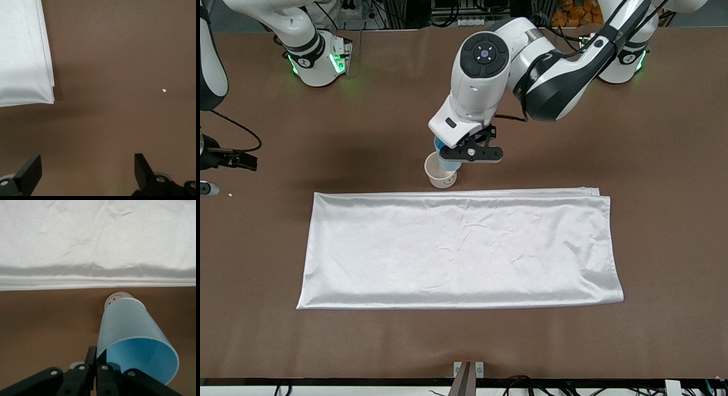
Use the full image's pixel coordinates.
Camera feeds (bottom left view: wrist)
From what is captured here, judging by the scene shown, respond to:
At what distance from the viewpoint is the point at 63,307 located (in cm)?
42.7

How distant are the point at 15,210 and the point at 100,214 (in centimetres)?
18.9

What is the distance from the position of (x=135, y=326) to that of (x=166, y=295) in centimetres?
33.8

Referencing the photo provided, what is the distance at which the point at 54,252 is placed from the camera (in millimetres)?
387

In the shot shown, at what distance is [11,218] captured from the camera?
36.9 cm

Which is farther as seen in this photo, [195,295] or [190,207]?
[195,295]

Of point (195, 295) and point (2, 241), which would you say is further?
point (195, 295)

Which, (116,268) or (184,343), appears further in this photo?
(184,343)

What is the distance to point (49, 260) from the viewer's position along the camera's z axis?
0.390m

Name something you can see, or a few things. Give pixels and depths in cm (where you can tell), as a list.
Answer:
- white mug [115,298]
- blue cup [133,331]: 12.3 cm

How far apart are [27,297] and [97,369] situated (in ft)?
1.156

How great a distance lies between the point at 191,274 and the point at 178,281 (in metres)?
0.040

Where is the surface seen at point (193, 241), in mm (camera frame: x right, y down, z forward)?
(244, -145, 394)

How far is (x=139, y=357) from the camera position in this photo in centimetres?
17.7

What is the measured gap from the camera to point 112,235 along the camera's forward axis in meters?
0.383

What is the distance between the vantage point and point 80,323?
441 millimetres

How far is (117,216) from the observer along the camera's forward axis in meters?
0.375

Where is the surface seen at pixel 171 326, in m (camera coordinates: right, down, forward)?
(0.216, 0.083, 0.455)
